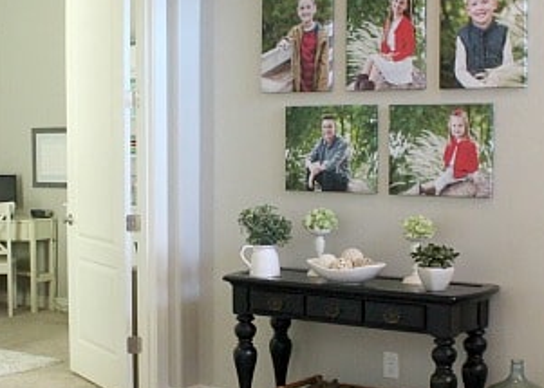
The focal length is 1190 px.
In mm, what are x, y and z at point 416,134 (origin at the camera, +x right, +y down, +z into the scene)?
(611, -251, 5068)

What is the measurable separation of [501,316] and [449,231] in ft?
1.36

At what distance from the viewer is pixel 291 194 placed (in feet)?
18.0

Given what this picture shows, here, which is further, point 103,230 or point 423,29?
point 103,230

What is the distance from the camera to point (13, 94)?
9422mm

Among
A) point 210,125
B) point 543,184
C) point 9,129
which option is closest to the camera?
point 543,184

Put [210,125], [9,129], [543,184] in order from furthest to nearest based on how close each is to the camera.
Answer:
[9,129] > [210,125] > [543,184]

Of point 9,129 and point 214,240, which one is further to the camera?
point 9,129

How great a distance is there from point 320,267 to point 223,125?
105 centimetres

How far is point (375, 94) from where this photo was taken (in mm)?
5195

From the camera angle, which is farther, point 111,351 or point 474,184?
point 111,351

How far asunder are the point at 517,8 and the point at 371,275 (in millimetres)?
1234

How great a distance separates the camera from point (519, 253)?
488 centimetres

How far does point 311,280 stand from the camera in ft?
16.6

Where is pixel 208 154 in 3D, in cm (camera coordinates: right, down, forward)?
(-31, -19, 574)

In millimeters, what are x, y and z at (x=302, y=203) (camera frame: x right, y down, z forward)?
(140, 42, 5446)

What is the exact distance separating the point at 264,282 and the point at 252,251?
0.64ft

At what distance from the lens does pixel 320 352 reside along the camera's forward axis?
5.45 meters

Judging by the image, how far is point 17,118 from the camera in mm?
9395

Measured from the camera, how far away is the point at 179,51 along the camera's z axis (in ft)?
18.5

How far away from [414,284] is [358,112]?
0.83 meters

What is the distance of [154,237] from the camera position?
5645 millimetres

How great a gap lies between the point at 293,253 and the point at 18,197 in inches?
171
